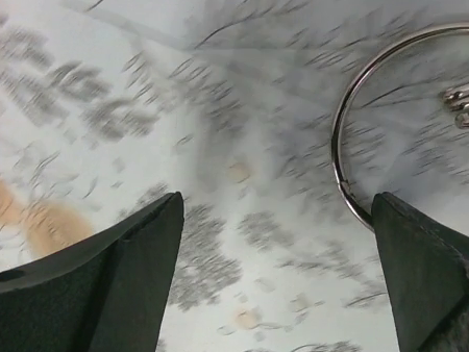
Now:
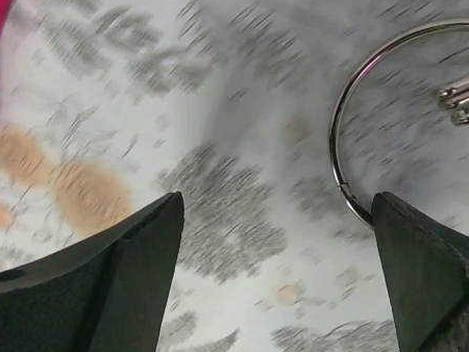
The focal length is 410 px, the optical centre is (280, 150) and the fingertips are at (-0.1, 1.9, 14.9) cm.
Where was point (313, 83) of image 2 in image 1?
[251, 128]
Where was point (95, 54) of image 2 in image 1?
[52, 104]
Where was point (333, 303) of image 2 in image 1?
[289, 327]
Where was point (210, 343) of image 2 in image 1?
out of view
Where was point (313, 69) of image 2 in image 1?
[250, 115]
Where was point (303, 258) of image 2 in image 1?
[258, 287]
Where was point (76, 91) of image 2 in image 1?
[38, 138]
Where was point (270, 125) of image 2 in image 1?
[216, 166]
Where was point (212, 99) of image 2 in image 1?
[161, 143]
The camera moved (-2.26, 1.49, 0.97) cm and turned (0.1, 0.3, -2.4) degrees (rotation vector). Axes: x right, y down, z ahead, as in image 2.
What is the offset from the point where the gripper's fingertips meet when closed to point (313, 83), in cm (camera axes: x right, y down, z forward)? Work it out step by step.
Match in image 1: (251, 128)
Lens distortion: small
Without the rotation = (251, 128) rotated by (-0.1, -0.3, 2.4) degrees = (250, 127)
Shift in x = 250 - 313 = -63 px
Pixels from centre = 250 - 280 = -30 px
Depth = (focal length * move right - pixels from centre * move ahead) / shift = (410 * (-2.26) - (-30) * 0.97) / (-63) = (-926.6 - (-29.1)) / (-63) = -897.5 / (-63) = 14.2 cm
Right of the camera = (x - centre x) * depth / focal length = (313 - 280) * 14.2 / 410 = 1.1 cm
Down from the camera = (y - centre y) * depth / focal length = (83 - 150) * 14.2 / 410 = -2.3 cm
From the fingertips = (right, down, depth) - fingertips = (1.1, -2.3, 14.2) - (-0.1, 1.9, 14.9) = (1.2, -4.2, -0.7) cm
Between the fingers? no
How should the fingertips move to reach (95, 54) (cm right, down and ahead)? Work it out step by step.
Match in image 1: (52, 104)
Lens distortion: small
Without the rotation = (52, 104) rotated by (-0.1, -0.3, 2.4) degrees = (51, 95)
Shift in x = 51 - 95 = -44 px
Pixels from centre = 51 - 280 = -229 px
Depth = (focal length * move right - pixels from centre * move ahead) / shift = (410 * (-2.26) - (-229) * 0.97) / (-44) = (-926.6 - (-222.13)) / (-44) = -704.47 / (-44) = 16.0 cm
Right of the camera = (x - centre x) * depth / focal length = (95 - 280) * 16.0 / 410 = -7.2 cm
Down from the camera = (y - centre y) * depth / focal length = (54 - 150) * 16.0 / 410 = -3.7 cm
From the fingertips = (right, down, depth) - fingertips = (-7.2, -3.7, 16.0) - (-0.1, 1.9, 14.9) = (-7.1, -5.6, 1.1) cm
Between the fingers? no
